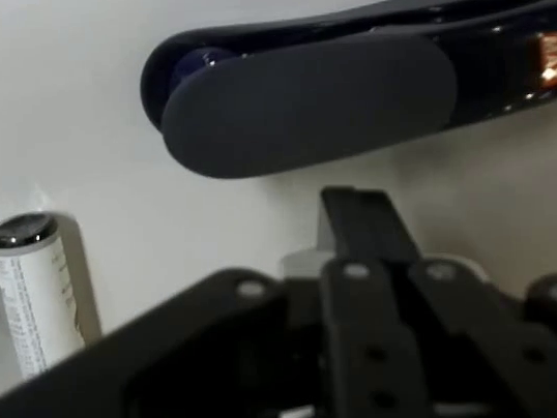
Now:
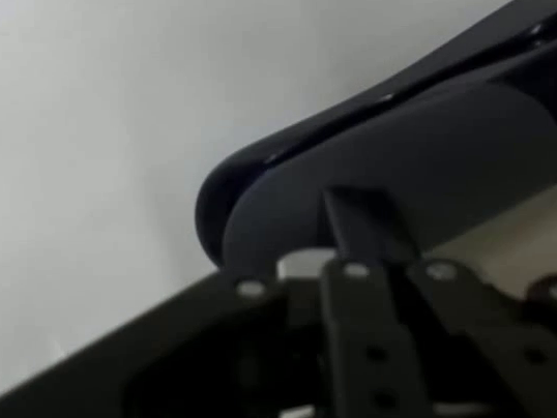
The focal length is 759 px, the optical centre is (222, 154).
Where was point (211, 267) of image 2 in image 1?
[163, 128]
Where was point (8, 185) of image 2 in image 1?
[1, 50]
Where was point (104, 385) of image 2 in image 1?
on the gripper
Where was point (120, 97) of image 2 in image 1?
out of view
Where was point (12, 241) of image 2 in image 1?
[3, 96]
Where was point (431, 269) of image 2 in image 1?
on the gripper
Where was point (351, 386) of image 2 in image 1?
on the gripper
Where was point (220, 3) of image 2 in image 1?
out of view
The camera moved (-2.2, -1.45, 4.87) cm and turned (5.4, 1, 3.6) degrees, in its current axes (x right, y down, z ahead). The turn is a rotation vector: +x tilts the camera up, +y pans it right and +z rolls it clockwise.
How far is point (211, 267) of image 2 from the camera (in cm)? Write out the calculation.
In image 1: (163, 128)
Lens distortion: small
With the camera's turn undone = (163, 128) rotated by (-5.4, -1, -3.6) degrees = (150, 204)
Shift in y = 204 − 267 = -63 px
Pixels from centre = 204 − 154 = 50 px
Depth = (focal length × move down − pixels from centre × move ahead) / shift = (759 × (-1.45) − 50 × 4.87) / (-63) = (-1100.55 − 243.5) / (-63) = -1344.05 / (-63) = 21.3 cm
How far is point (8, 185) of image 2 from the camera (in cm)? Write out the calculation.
In image 1: (1, 50)
Lens distortion: small
With the camera's turn undone = (1, 50) rotated by (-5.4, -1, -3.6) degrees = (-16, 136)
Shift in y = 136 − 185 = -49 px
Pixels from centre = 136 − 154 = -18 px
Depth = (focal length × move down − pixels from centre × move ahead) / shift = (759 × (-1.45) − (-18) × 4.87) / (-49) = (-1100.55 − (-87.66)) / (-49) = -1012.89 / (-49) = 20.7 cm
